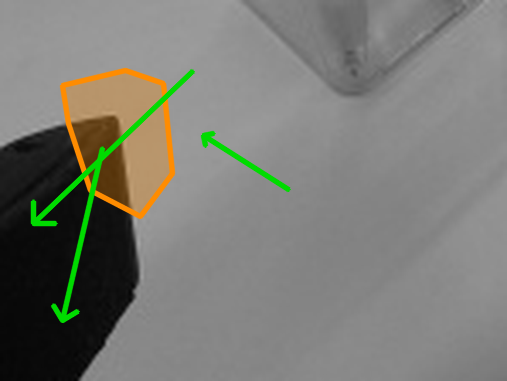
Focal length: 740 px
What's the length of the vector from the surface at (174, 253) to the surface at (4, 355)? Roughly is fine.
Around 12cm
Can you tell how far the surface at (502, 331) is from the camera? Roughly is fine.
Around 17cm
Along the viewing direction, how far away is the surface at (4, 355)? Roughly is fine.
Around 8cm
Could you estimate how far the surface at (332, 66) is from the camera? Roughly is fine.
Around 19cm
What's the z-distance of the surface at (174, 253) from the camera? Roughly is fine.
Around 20cm
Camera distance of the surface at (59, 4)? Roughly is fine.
Around 24cm
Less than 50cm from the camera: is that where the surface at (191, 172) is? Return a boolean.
True
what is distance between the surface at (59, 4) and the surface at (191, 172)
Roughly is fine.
Around 8cm
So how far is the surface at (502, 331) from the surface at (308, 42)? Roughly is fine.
Around 9cm
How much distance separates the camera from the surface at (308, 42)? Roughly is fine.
Around 19cm
